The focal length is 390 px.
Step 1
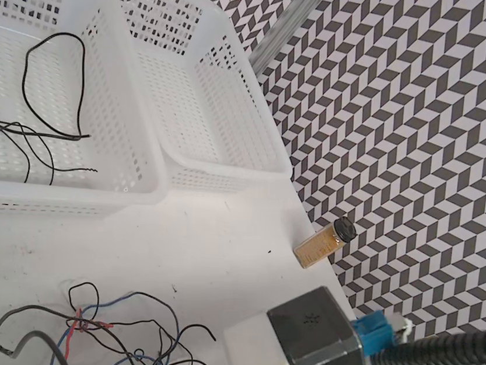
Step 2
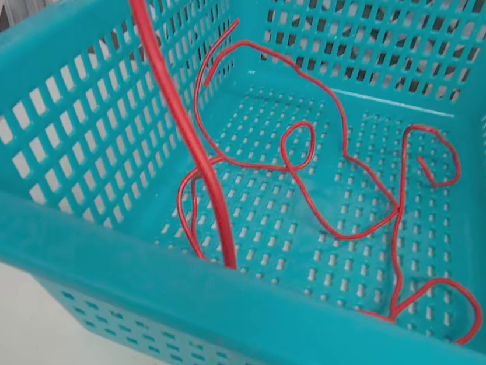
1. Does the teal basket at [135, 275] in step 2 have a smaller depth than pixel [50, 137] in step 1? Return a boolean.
true
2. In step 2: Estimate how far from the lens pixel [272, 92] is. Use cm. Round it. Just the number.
42
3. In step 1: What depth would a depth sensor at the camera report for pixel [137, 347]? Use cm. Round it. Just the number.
44
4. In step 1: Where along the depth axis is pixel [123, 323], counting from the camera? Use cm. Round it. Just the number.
44
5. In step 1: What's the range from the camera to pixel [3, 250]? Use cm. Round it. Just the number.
40
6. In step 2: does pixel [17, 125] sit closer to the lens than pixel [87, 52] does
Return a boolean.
true
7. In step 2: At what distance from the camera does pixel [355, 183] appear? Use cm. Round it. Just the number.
32
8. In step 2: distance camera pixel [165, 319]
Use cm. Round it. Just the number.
9
